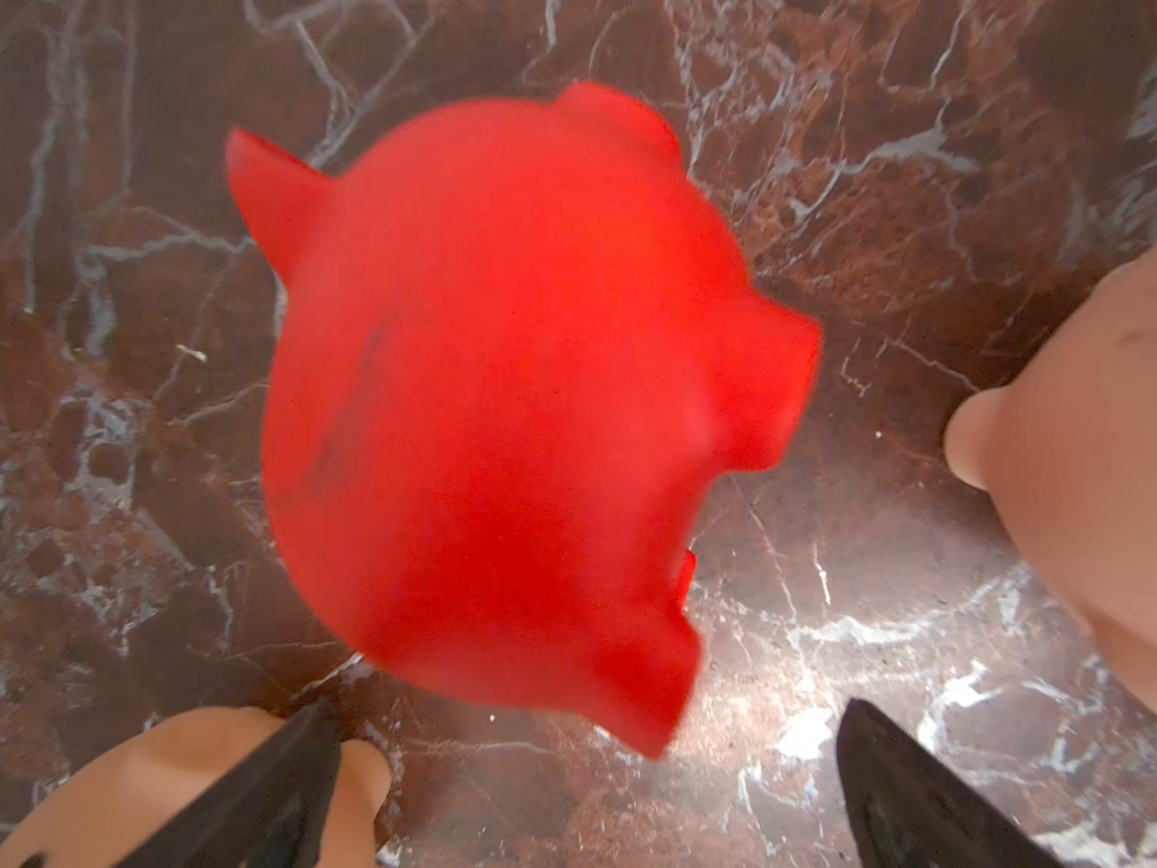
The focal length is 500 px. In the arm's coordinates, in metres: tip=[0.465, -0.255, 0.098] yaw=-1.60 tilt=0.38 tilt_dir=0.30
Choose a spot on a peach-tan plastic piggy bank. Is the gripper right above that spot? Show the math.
Peach-tan plastic piggy bank: at (1136, 453)
Going straight down, the gripper lands at: (614, 572)
Offset right in the picture ≈ 0.101 m
Offset up in the picture ≈ 0.049 m
Picture right, in the arm's axes = (cos(yaw), sin(yaw)) = (cos(-1.60), sin(-1.60)) = (-0.029, -1.000)
Picture up, in the arm's axes = (-sin(yaw), cos(yaw)) = (1.000, -0.029)
Move = offset right × picture right + offset up × picture up = 0.101 × (-0.029, -1.000) + 0.049 × (1.000, -0.029) = (0.046, -0.102) m
Goal = tip + move = (0.465, -0.255) + (0.046, -0.102) = (0.511, -0.357) m
Distance to move = √(0.046² + (-0.102)²) = 0.112 m
Lined up (within 0.02 m)? 0.112 ≥ 0.02, so no
